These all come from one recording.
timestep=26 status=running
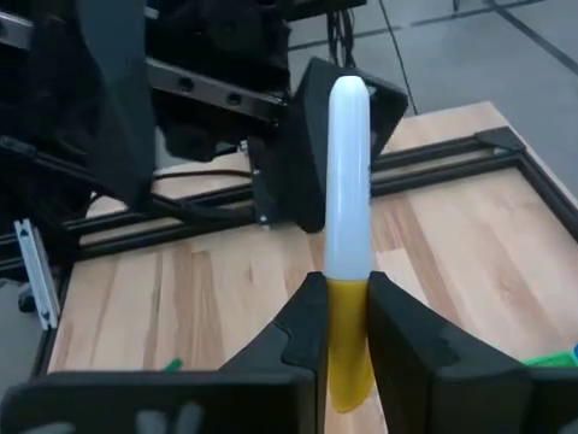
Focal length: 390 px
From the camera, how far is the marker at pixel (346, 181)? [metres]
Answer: 0.099
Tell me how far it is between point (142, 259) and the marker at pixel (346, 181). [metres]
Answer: 0.557
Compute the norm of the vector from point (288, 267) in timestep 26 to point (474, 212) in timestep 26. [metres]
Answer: 0.285
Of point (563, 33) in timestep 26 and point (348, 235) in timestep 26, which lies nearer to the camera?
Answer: point (348, 235) in timestep 26
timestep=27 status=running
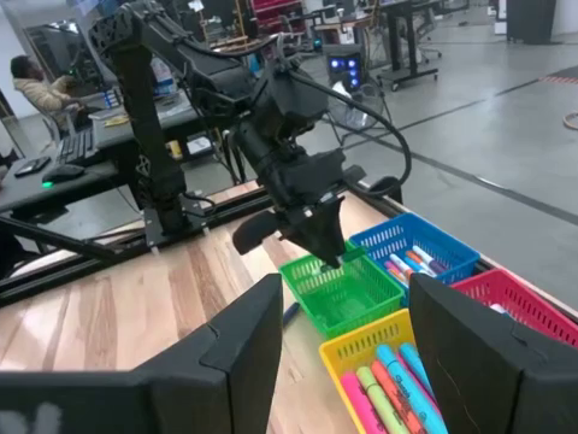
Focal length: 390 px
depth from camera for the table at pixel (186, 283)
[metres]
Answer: 0.669
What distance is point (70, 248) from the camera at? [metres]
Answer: 0.741
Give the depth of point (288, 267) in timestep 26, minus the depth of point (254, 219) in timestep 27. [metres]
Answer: 0.116
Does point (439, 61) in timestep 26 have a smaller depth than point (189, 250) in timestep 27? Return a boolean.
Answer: False
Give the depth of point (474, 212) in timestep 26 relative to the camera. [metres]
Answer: 0.563
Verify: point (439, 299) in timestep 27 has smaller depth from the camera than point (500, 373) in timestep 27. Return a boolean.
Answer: False
